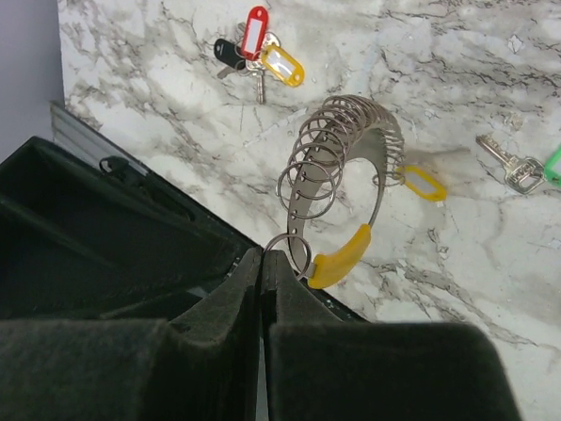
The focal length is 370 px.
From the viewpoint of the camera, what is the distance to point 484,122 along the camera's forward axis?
264 mm

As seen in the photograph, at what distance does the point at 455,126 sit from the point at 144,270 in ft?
0.820

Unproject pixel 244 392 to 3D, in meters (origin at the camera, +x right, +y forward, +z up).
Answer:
(-0.006, 0.065, -0.032)

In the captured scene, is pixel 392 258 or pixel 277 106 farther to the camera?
pixel 277 106

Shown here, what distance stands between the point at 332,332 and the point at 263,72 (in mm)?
363

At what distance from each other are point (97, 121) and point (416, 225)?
51.4 centimetres

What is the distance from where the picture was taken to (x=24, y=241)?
0.119 meters

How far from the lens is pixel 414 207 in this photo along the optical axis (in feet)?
1.034

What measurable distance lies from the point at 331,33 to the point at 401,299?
24.9 cm

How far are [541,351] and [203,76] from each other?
16.25 inches

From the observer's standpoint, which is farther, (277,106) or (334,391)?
(277,106)

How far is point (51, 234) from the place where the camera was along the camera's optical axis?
0.118 metres

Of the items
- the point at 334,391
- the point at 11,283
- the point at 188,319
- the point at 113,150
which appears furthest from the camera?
the point at 113,150

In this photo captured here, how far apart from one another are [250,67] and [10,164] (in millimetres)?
286

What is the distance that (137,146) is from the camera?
1.770 feet

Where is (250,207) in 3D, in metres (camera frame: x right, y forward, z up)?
(-0.035, 0.436, 0.003)

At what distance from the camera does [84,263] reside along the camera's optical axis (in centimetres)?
11.7

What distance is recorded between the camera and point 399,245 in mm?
335

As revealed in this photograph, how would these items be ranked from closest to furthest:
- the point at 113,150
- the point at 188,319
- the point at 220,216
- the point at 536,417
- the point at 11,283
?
1. the point at 188,319
2. the point at 11,283
3. the point at 536,417
4. the point at 220,216
5. the point at 113,150

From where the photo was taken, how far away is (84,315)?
0.111 metres

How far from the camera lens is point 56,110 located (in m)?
0.659

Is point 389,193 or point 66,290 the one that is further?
point 389,193

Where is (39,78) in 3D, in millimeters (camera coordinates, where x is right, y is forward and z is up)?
(-413, 627, 225)
